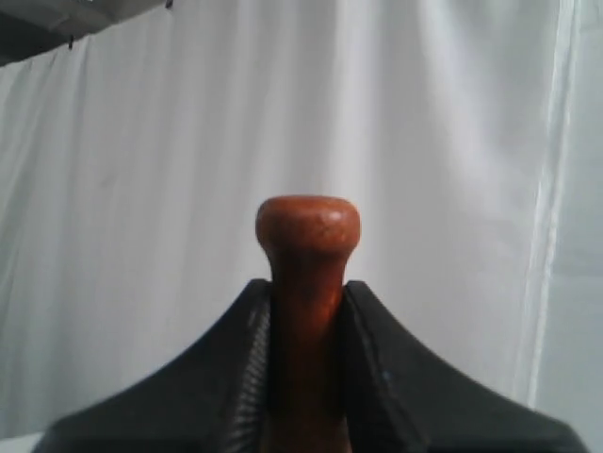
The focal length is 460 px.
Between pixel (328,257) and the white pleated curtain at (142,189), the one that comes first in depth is pixel (328,257).
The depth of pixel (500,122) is 50 centimeters.
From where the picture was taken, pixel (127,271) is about 95 centimeters away.
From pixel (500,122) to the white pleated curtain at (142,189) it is 69 centimeters.
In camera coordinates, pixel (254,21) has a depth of 75 centimeters.
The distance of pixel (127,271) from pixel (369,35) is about 66 centimeters.
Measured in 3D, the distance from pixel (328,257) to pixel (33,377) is 133 centimeters.
